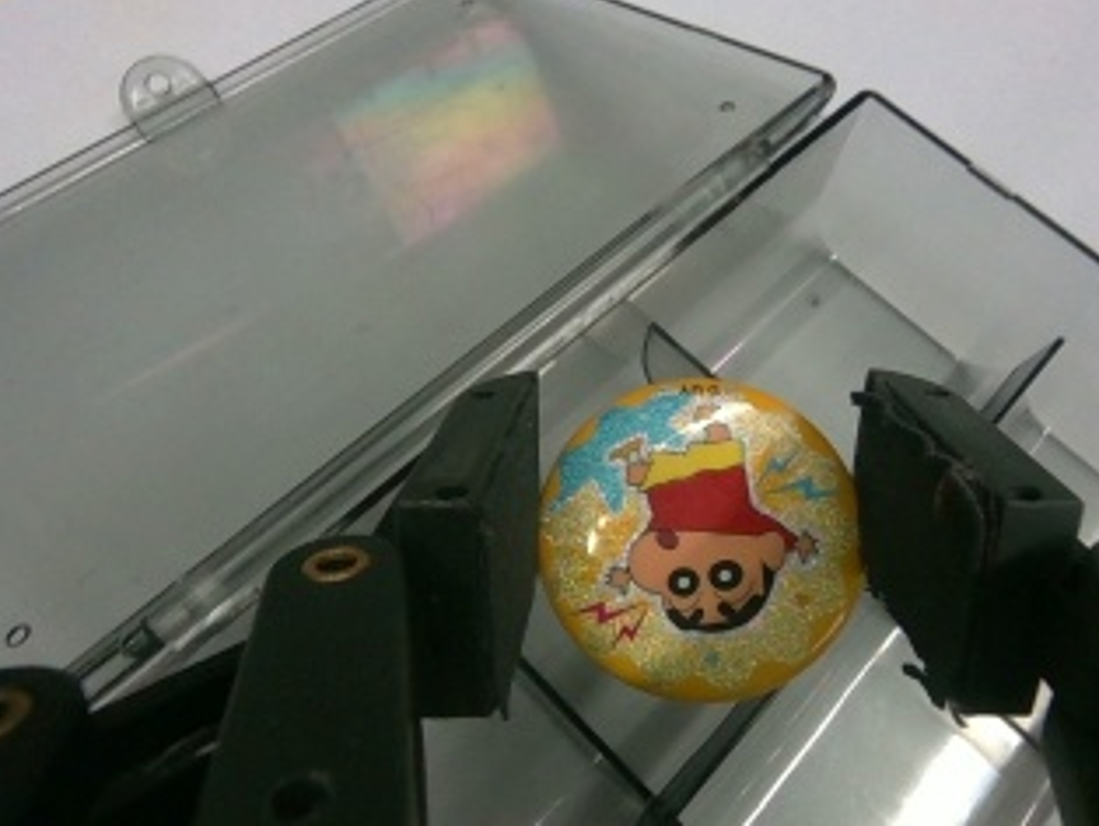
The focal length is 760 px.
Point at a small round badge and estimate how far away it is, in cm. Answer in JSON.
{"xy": [698, 558], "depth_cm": 8.9}
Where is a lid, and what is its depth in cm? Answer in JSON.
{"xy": [194, 327], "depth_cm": 16.3}
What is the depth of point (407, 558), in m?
0.071
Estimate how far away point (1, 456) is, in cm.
14.7
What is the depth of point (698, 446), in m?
0.094
